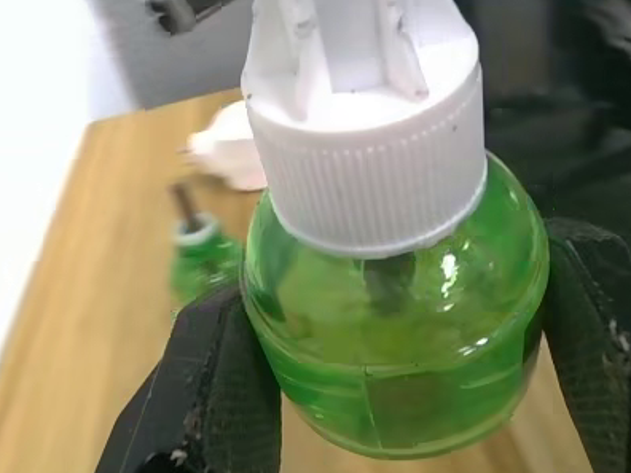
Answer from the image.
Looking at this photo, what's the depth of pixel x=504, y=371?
8.0 cm
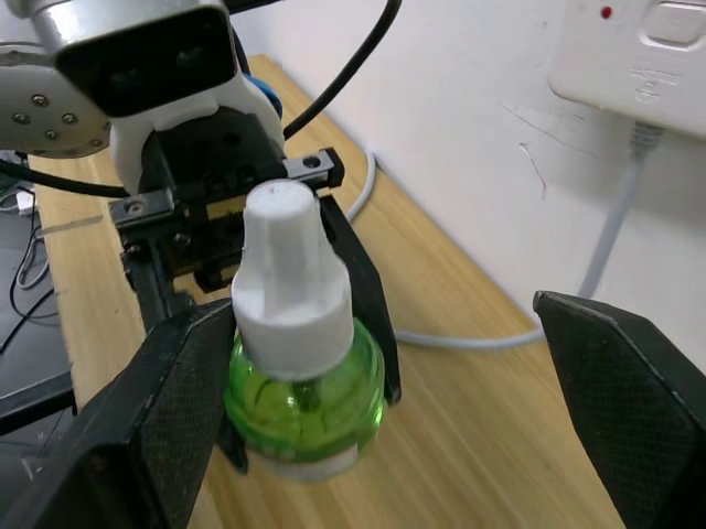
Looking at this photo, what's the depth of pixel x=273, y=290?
8.7 cm
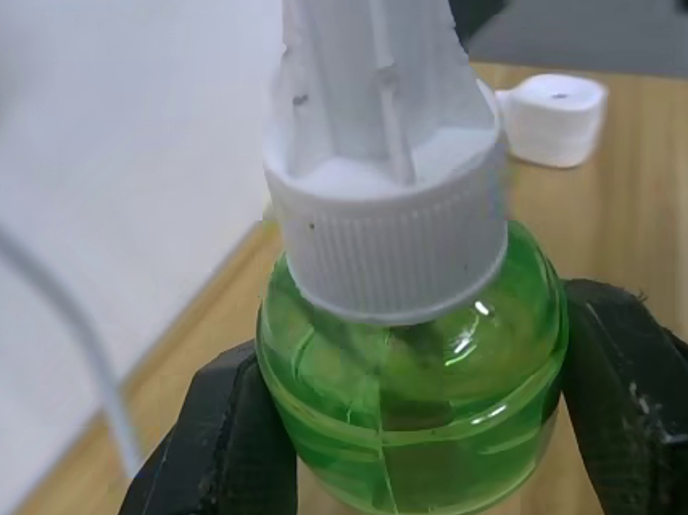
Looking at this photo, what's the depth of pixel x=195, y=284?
35.4 cm
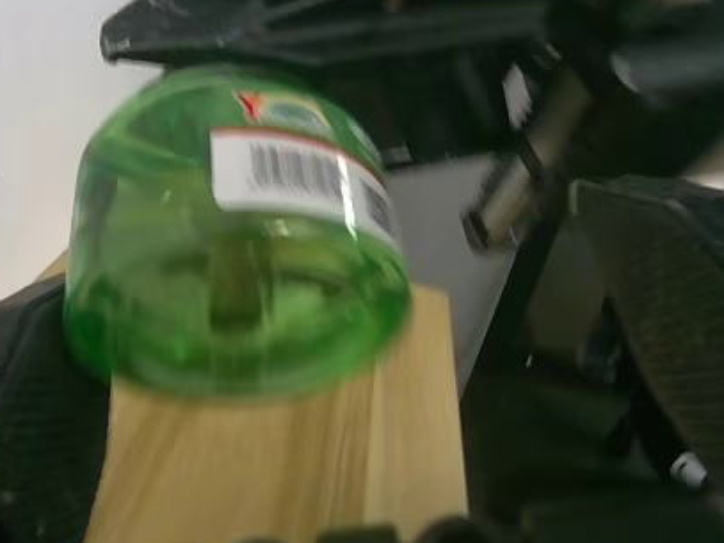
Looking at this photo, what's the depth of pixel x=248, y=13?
8.8 cm
